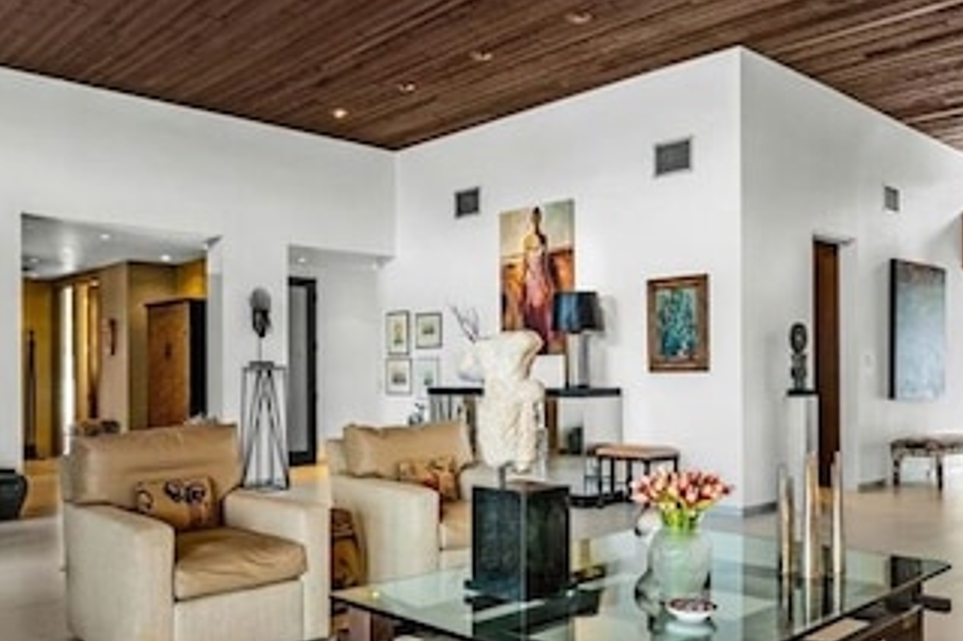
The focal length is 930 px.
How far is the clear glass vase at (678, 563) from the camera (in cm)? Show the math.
Endpoints: (663, 524), (664, 603)
Actual size: about 24.3 cm
Size in pixels = sqrt((664 - 663)^2 + (603 - 524)^2) = 79 px
Distance from the camera = focal length * actual size / size in pixels = 930 * 24.3 / 79 = 286.1 cm
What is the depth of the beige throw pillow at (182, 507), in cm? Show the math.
Endpoints: (135, 506), (219, 501)
Actual size: about 36.6 cm
Size in pixels = sqrt((219 - 135)^2 + (506 - 501)^2) = 84 px
Distance from the camera = focal length * actual size / size in pixels = 930 * 36.6 / 84 = 405.2 cm
